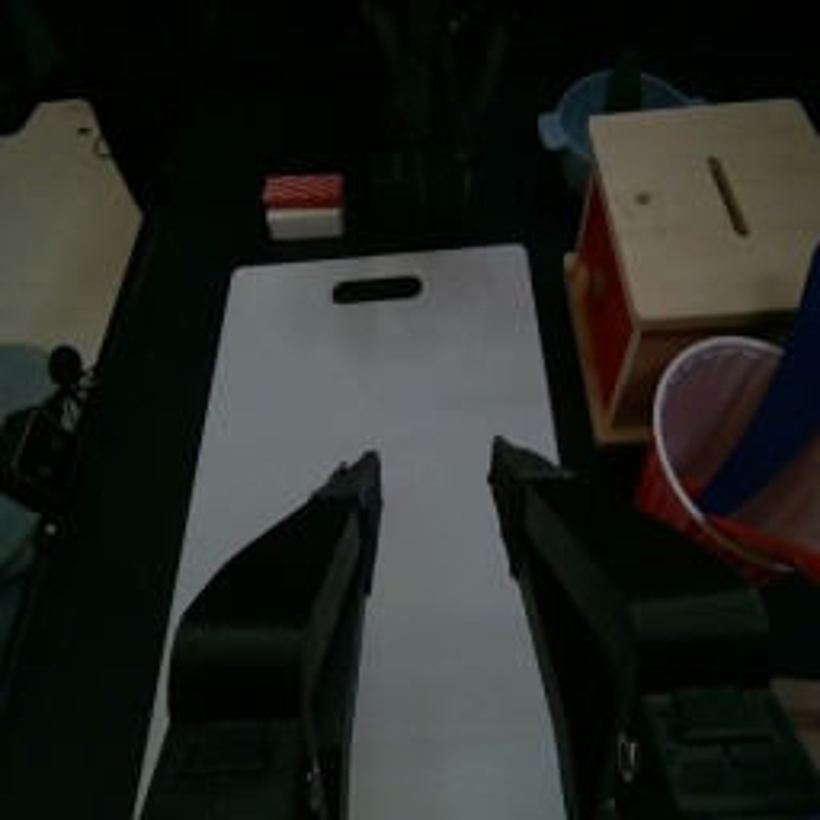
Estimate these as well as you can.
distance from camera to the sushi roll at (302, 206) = 47 centimeters.
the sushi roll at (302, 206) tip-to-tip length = 7 centimeters.
